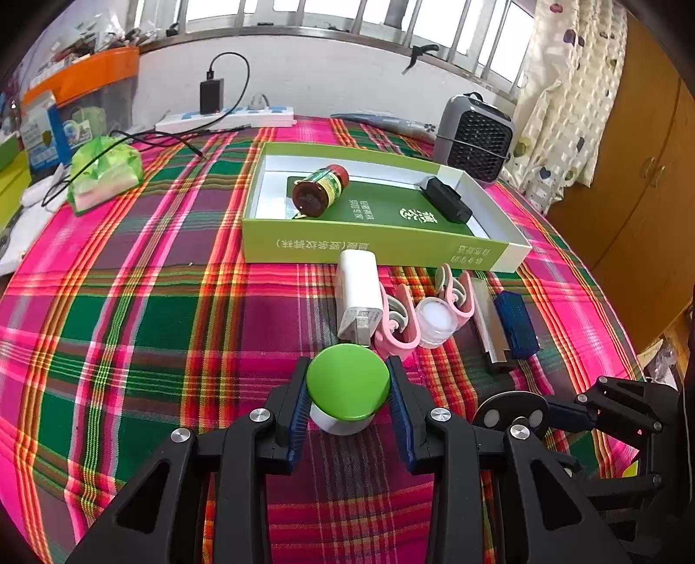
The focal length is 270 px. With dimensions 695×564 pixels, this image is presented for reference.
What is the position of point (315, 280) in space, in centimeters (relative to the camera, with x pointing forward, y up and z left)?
(17.0, 0.9, 2.0)

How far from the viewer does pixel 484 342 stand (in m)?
0.155

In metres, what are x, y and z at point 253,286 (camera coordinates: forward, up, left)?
(0.157, 0.005, 0.057)

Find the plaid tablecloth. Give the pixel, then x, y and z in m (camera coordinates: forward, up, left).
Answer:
[152, 304], at (0.134, -0.006, 0.120)

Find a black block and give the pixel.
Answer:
[448, 201]

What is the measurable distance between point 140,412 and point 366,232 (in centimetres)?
16.6

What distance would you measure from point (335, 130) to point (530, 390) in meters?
0.466

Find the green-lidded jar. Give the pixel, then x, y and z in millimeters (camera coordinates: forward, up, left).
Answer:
[348, 384], at (99, -34, -1)

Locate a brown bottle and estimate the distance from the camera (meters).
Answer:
(320, 191), 0.191 meters

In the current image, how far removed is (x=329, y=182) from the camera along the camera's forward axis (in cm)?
19.9

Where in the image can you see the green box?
[378,252]

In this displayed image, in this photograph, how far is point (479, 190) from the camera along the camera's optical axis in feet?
0.863

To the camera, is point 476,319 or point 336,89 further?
point 336,89

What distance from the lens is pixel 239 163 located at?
263 millimetres

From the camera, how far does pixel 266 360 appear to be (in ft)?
0.425

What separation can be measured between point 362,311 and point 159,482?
109mm

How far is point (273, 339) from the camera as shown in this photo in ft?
0.454

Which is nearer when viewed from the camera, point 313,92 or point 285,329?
point 285,329

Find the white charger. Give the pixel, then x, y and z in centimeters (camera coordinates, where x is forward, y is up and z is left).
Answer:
(357, 295), at (12.7, 0.0, -0.5)

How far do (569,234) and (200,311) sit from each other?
1196 mm

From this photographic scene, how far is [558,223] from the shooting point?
81.6cm

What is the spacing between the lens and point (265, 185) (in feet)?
0.765
